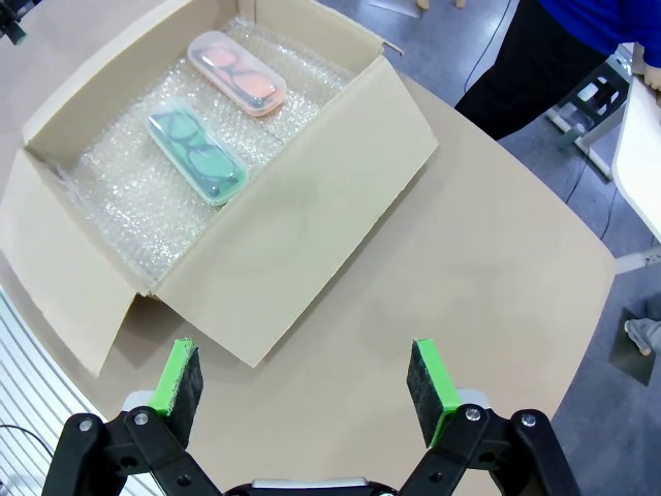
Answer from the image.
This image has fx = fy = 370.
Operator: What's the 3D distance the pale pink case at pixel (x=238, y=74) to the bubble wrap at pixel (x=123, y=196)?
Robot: A straight line from the pale pink case at pixel (x=238, y=74) to the bubble wrap at pixel (x=123, y=196) would be 20.9 cm long.
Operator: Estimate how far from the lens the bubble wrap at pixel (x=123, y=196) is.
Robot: From the lens, the bubble wrap at pixel (x=123, y=196) is about 39.9 cm away.
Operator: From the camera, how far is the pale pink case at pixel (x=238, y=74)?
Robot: The distance from the camera to the pale pink case at pixel (x=238, y=74) is 42.8 cm.
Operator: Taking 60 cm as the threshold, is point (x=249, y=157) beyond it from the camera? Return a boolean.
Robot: False
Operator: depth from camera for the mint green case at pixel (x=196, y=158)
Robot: Measured from the camera, the mint green case at pixel (x=196, y=158) is 39.4 cm away.
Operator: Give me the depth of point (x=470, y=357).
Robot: The distance between the camera and point (x=470, y=357) comes out to 40.6 cm.
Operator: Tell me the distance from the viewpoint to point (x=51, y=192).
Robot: In this image, the depth of point (x=51, y=192) is roughly 29.0 cm.
